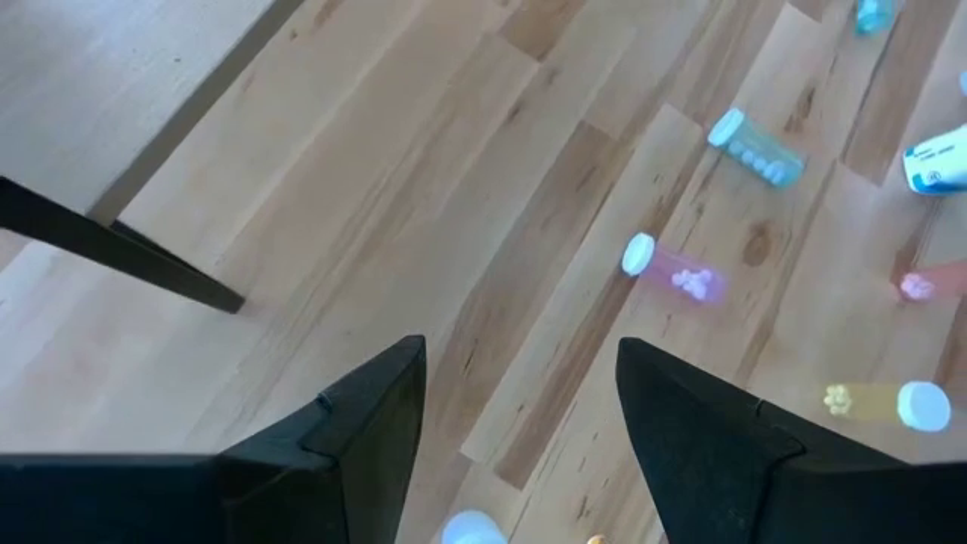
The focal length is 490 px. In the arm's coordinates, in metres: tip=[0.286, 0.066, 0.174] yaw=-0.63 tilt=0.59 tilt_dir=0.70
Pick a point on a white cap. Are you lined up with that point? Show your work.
White cap: at (922, 399)
Going straight down, the gripper lands at: (456, 378)
Gap right in the image ≈ 0.255 m
Gap up in the image ≈ -0.015 m
Image right, in the arm's axes = (cos(yaw), sin(yaw)) = (cos(-0.63), sin(-0.63)) = (0.808, -0.589)
Image up, in the arm's axes = (-sin(yaw), cos(yaw)) = (0.589, 0.808)
Move = gap right · image right + gap up · image up = 0.255 · (0.808, -0.589) + (-0.015) · (0.589, 0.808) = (0.197, -0.162) m
Target = tip + move = (0.286, 0.066) + (0.197, -0.162) = (0.483, -0.096) m
Length of the move = √(0.197² + (-0.162)²) = 0.255 m
Lined up (within 0.02 m)? 0.255 ≥ 0.02, so no
